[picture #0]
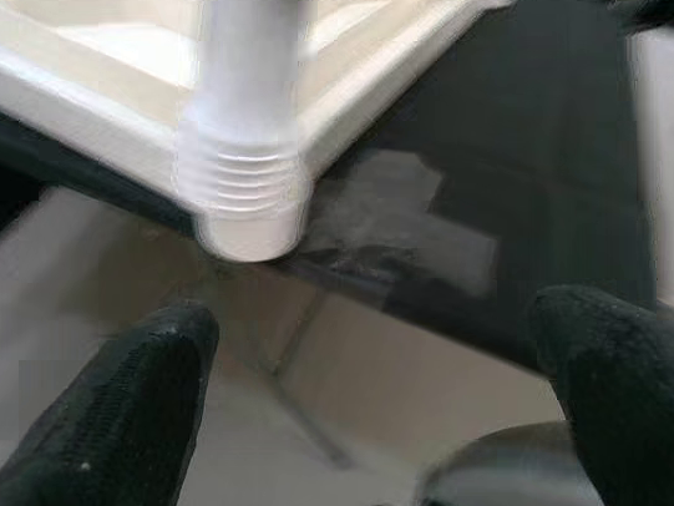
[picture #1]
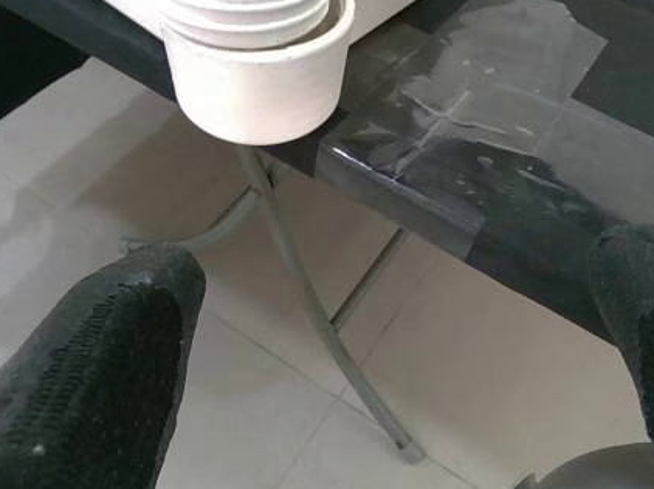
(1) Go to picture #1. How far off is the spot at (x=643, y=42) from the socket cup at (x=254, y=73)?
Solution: 18.2 cm
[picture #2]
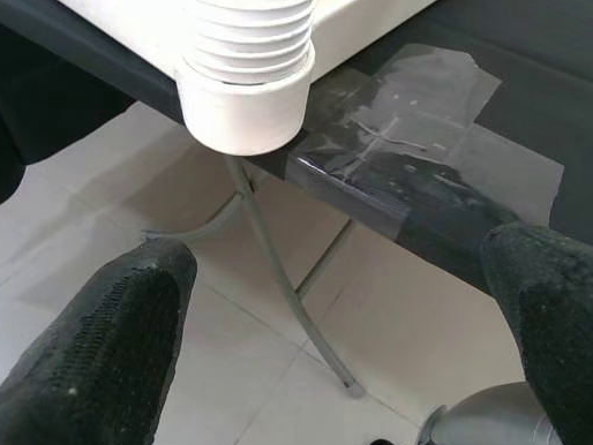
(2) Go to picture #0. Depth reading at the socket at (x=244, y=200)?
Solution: 25.8 cm
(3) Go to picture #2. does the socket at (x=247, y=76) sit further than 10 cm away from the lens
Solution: yes
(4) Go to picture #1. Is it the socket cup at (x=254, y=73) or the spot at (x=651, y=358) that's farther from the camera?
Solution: the socket cup at (x=254, y=73)
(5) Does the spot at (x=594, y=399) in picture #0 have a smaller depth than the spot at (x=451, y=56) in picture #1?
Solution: yes
